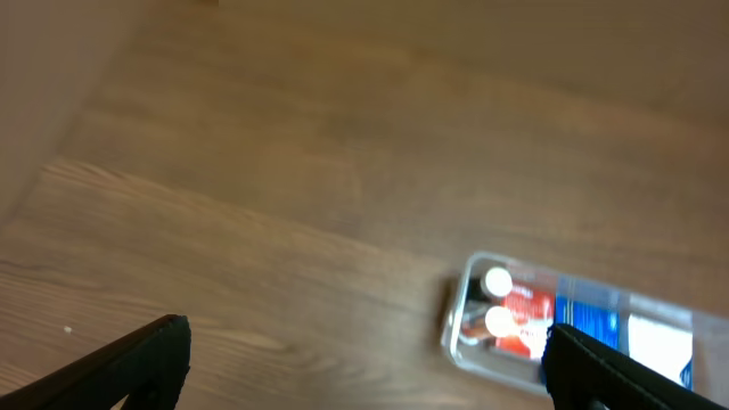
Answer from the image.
The white cap near [497, 284]: still ahead of the fingertips after they advance 50 centimeters in the direction they face?
=> Nope.
Which direction and how far sideways to align the fingertips with the white cap near [497, 284]? A rough figure will do. Tell me briefly.
=> 14 centimeters right, roughly.
